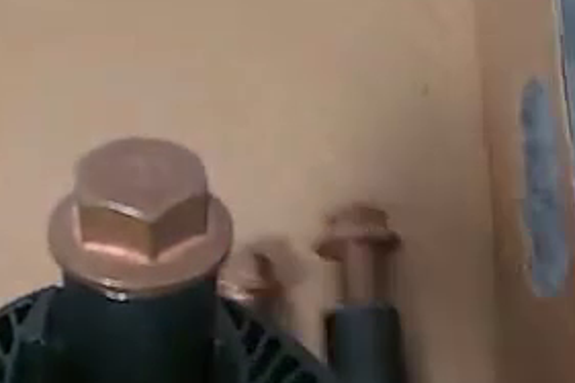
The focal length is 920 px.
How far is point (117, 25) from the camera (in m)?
0.271
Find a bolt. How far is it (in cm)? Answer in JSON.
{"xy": [361, 242], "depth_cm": 21.7}
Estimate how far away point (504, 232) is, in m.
0.218
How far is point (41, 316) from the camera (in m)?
0.119
